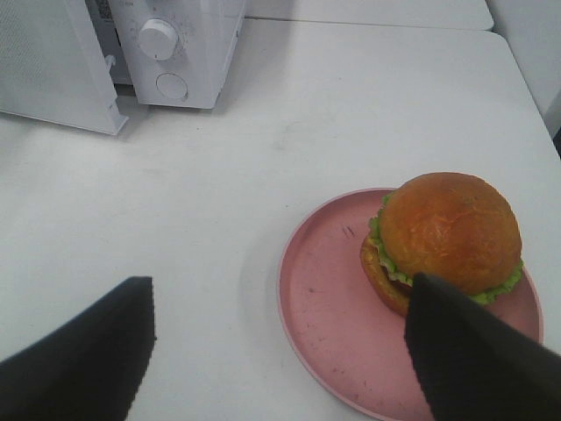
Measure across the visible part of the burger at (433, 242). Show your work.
Real span ≈ 12.3 cm
Opposite edges: (361, 253), (519, 230)
Span in the image = √((519 - 361)² + (253 - 230)²) = 160 px
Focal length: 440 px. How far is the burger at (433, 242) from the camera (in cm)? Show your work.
Depth = focal length × real span / span in the image = 440 × 12.3 / 160 = 33.8 cm
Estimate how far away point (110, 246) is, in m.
0.417
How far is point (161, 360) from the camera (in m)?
0.346
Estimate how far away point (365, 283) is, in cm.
38.7
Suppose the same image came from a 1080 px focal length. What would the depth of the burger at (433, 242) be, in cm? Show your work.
Depth = focal length × real span / span in the image = 1080 × 12.3 / 160 = 83.0 cm
